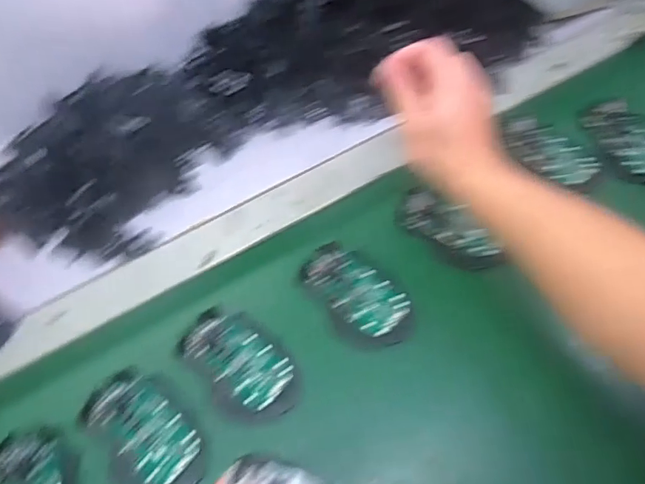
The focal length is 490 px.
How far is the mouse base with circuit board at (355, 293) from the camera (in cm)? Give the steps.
Opposite edges: (309, 257), (404, 338)
Physical size ≈ 11.6 cm
Size in pixels = sqrt((404 - 309)^2 + (338 - 257)^2) = 125 px
Depth = focal length * physical size / size in pixels = 490 * 11.6 / 125 = 45.5 cm
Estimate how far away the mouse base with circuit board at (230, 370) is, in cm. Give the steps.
Opposite edges: (194, 322), (289, 409)
Physical size ≈ 11.2 cm
Size in pixels = sqrt((289 - 194)^2 + (409 - 322)^2) = 129 px
Depth = focal length * physical size / size in pixels = 490 * 11.2 / 129 = 42.5 cm
